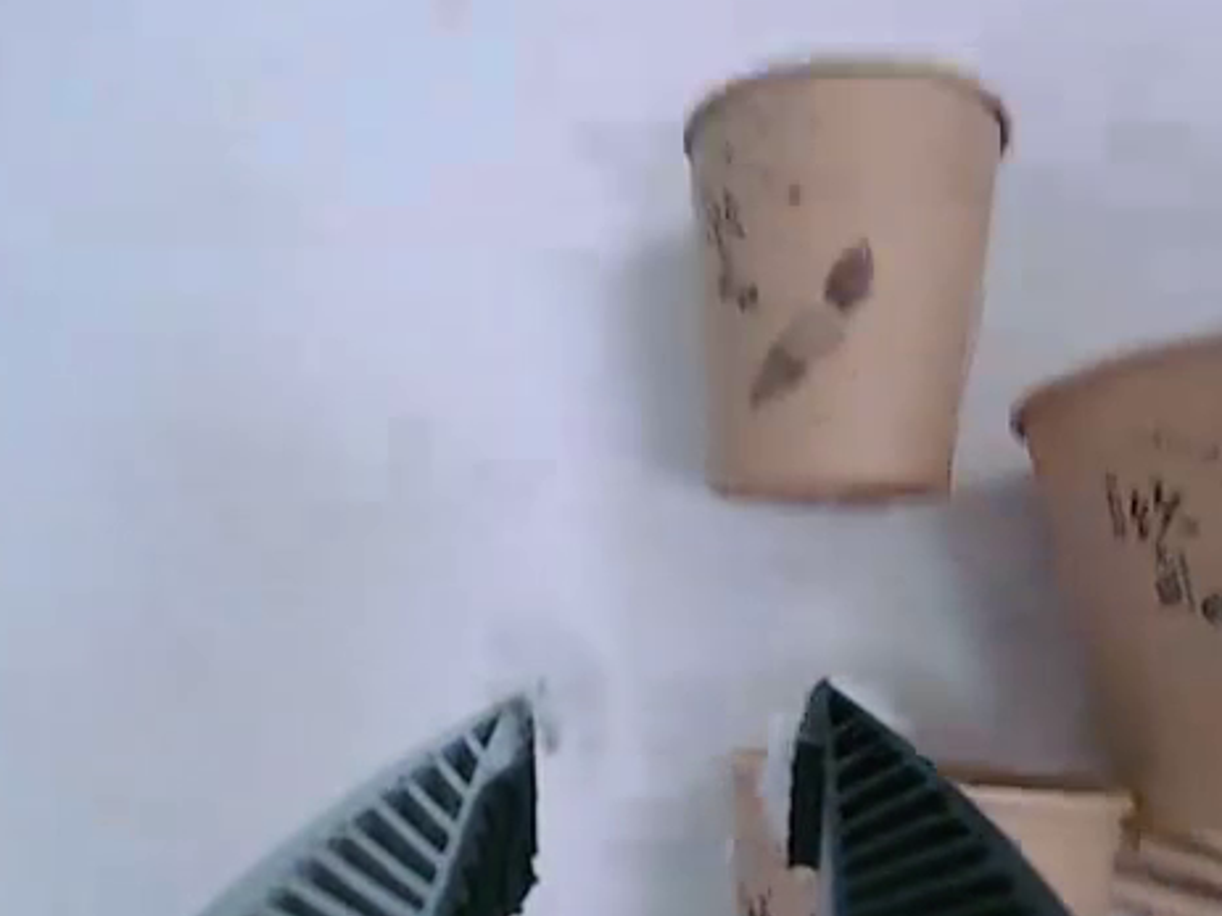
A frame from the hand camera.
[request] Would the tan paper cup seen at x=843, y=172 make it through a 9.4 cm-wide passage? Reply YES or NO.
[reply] YES
